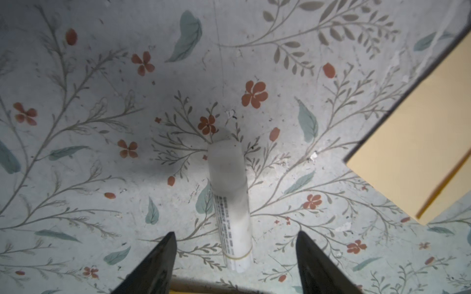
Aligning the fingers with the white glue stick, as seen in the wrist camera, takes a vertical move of 11 mm up.
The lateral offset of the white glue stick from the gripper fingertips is 2 mm to the left.
